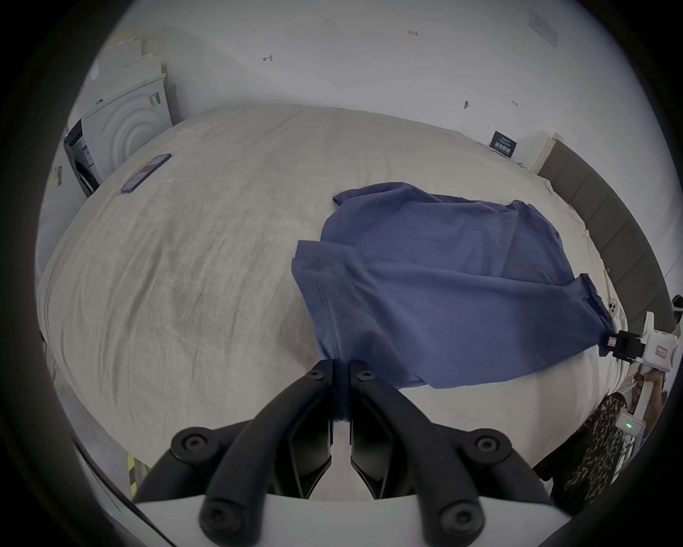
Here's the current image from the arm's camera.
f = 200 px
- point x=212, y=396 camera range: 131 mm.
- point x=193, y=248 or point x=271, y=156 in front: Point x=193, y=248.
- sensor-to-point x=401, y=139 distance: 481 mm.
